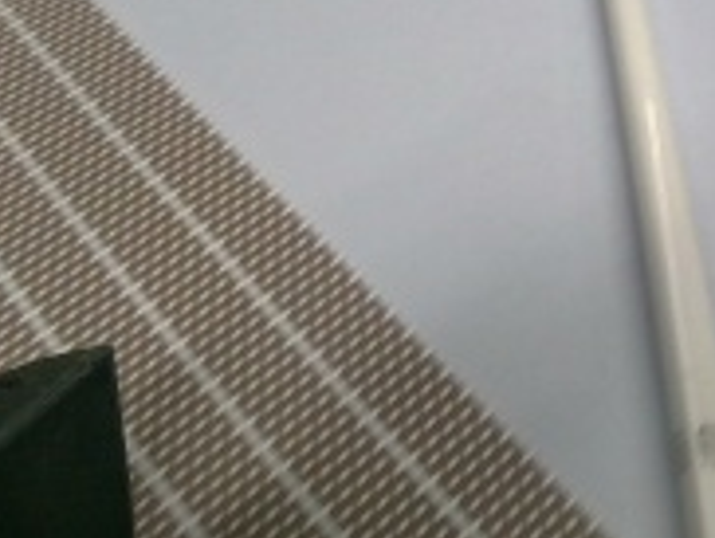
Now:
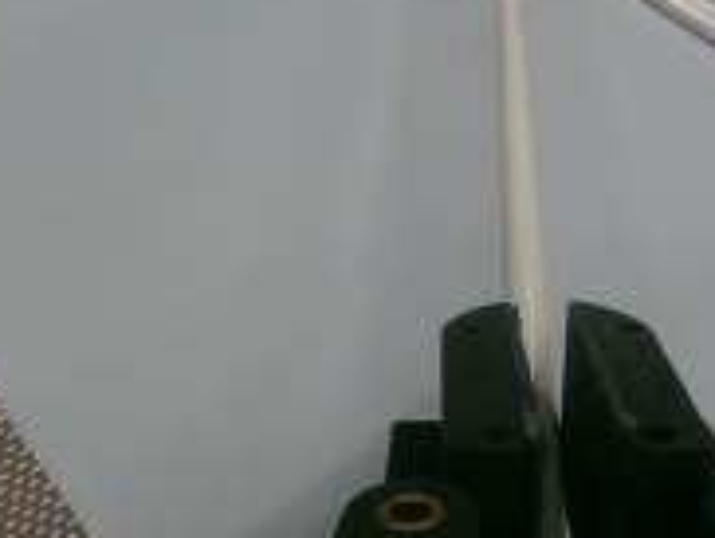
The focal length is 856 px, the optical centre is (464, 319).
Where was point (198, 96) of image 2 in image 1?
out of view
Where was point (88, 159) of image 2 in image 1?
out of view
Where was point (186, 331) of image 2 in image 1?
out of view
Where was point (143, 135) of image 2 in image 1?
out of view
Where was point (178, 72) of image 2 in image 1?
out of view
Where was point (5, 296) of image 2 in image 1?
out of view
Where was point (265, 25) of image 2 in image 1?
out of view
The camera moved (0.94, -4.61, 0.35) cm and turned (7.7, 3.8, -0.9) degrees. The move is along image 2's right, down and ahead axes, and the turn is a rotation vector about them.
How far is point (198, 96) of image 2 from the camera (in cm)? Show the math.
In image 1: out of view, so can't triangulate
Depth by eye ~ 19.0 cm
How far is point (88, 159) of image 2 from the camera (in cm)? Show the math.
In image 1: out of view, so can't triangulate
Depth by eye ~ 17.7 cm
